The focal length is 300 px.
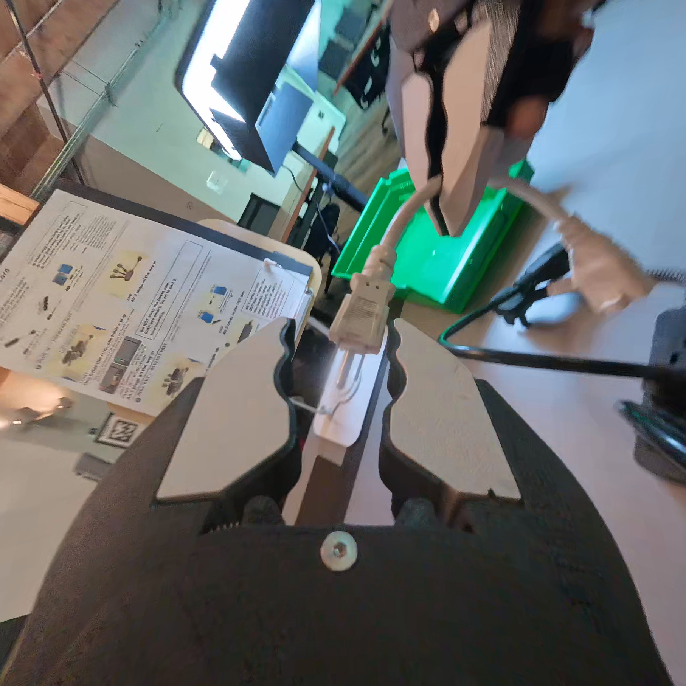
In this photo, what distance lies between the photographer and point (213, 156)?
15.106 feet

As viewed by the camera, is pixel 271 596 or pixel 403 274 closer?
pixel 271 596

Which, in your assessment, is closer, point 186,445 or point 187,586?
point 187,586

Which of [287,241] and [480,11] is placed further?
[287,241]

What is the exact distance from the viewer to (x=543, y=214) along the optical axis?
377 millimetres

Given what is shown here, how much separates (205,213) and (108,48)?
6.823ft

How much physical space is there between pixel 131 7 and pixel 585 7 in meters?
6.37

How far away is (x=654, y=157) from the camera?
298mm

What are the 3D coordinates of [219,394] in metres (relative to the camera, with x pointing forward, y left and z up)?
(0.086, 0.035, -0.015)

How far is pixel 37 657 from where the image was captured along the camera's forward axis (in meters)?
0.04

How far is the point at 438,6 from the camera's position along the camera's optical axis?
0.15m

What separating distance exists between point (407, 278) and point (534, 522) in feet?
1.77

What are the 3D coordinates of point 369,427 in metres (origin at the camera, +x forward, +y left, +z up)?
(0.484, -0.041, -0.136)

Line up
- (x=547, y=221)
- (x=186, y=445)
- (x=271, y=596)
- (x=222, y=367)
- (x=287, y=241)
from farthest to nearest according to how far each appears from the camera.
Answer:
(x=287, y=241) > (x=547, y=221) > (x=222, y=367) > (x=186, y=445) > (x=271, y=596)

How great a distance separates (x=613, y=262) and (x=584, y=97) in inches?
15.35

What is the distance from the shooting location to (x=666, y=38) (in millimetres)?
340

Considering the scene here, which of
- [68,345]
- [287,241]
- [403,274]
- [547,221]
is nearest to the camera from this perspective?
[547,221]

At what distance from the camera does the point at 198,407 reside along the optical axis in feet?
0.27

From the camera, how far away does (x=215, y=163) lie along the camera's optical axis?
4.62 metres

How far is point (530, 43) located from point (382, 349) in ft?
1.39

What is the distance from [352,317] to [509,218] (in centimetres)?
35.5

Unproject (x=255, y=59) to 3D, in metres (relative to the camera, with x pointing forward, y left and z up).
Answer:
(0.390, 0.113, 0.363)

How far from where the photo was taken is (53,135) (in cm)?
403.3
